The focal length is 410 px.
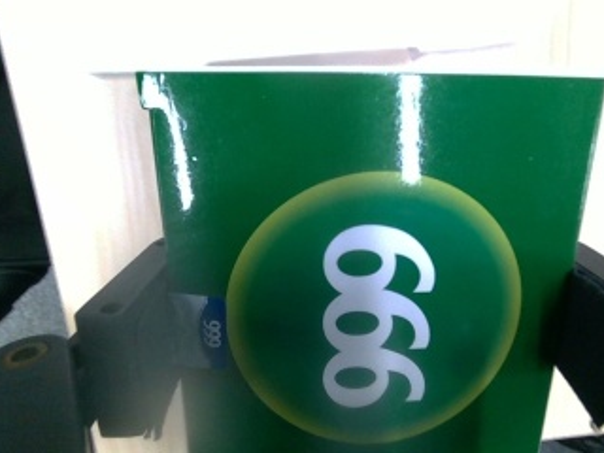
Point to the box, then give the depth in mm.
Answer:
[370,255], 74 mm

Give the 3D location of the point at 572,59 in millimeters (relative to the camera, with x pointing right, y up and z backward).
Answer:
(177, 109, -255)

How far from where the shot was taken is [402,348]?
78mm

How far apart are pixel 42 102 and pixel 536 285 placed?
11.41 inches

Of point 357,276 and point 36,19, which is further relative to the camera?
point 36,19

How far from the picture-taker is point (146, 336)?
0.237 feet

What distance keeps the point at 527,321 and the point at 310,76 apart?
0.063m

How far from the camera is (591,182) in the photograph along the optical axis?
27.5 centimetres

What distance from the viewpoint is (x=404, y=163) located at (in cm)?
7.0

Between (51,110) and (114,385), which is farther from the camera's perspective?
(51,110)

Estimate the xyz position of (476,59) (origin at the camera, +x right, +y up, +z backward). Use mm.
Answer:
(112, 107, -255)

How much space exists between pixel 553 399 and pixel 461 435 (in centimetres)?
30.4

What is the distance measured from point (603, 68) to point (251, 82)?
290mm

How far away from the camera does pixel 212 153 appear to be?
0.072 m

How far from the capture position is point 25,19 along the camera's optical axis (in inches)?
9.86

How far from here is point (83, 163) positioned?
270mm

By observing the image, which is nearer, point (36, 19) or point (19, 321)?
point (36, 19)

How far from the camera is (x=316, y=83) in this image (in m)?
0.068
